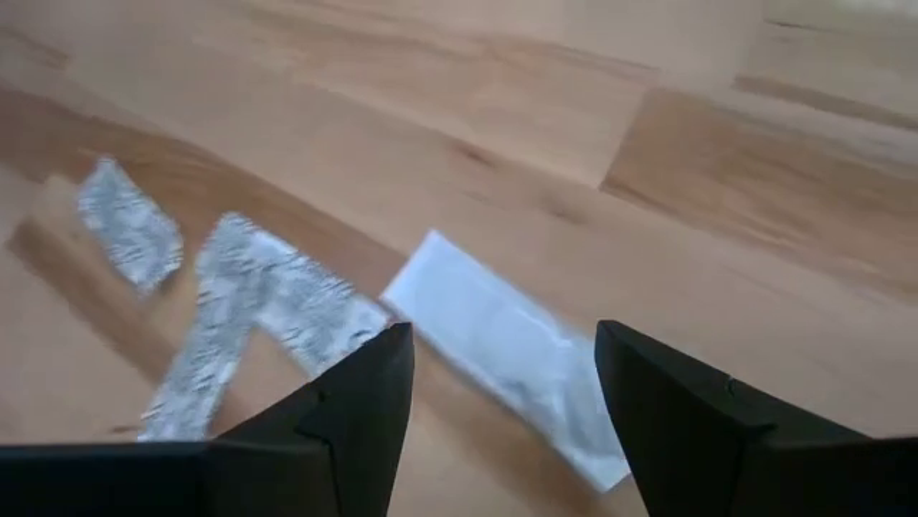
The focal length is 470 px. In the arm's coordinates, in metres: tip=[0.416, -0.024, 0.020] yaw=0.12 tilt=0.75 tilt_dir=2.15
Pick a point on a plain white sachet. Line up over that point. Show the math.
Plain white sachet: at (495, 335)
Spot straight below the gripper: (540, 348)
Error right in the image ≈ -0.014 m
Error up in the image ≈ 0.005 m
Image right, in the arm's axes = (cos(yaw), sin(yaw)) = (cos(0.12), sin(0.12)) = (0.993, 0.120)
Image up, in the arm's axes = (-sin(yaw), cos(yaw)) = (-0.120, 0.993)
Move = error right × image right + error up × image up = -0.014 × (0.993, 0.120) + 0.005 × (-0.120, 0.993) = (-0.015, 0.003) m
New position = tip + move = (0.416, -0.024) + (-0.015, 0.003) = (0.401, -0.021) m
Length of the move = √((-0.015)² + 0.003²) = 0.015 m
Lined up before moving (within 0.02 m)? 0.015 < 0.02, so yes
